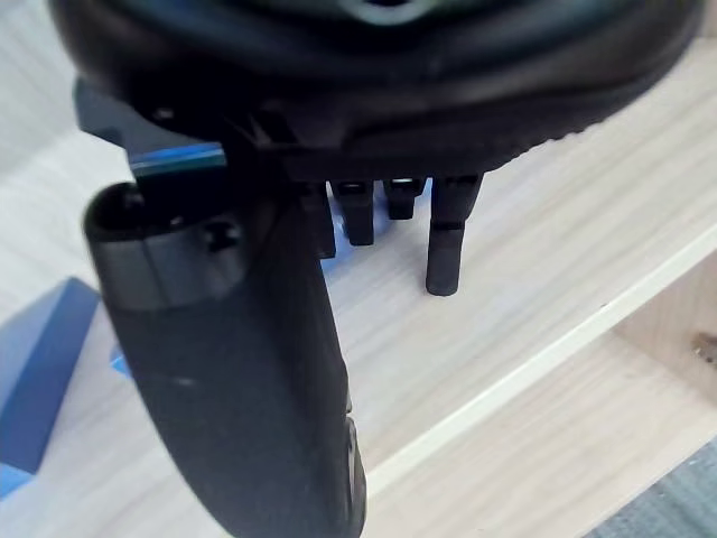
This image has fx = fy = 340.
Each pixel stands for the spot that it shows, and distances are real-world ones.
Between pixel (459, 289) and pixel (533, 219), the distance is 52 mm.
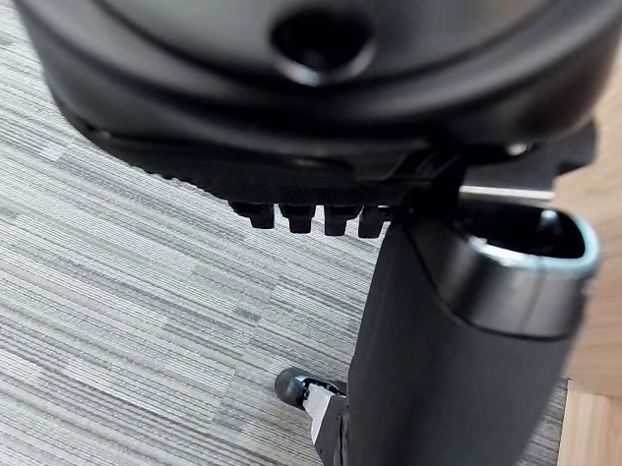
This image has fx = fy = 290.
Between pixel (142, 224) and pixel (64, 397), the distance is 299 mm.
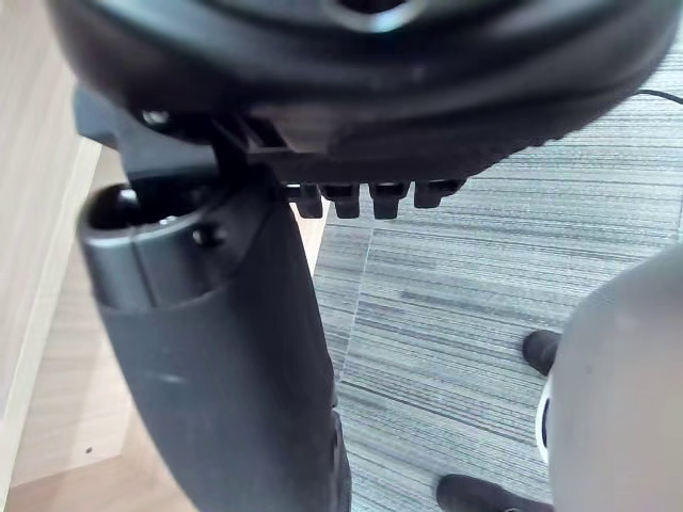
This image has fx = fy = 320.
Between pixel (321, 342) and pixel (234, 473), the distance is 31 mm.
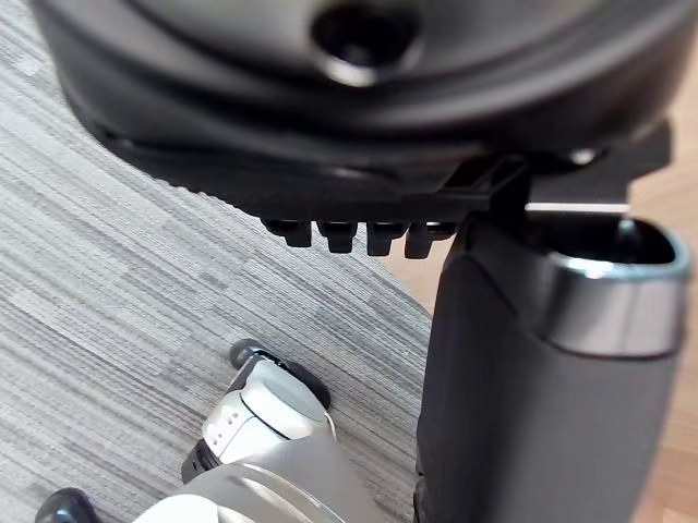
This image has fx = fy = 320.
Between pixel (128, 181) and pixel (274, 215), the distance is 627 mm.
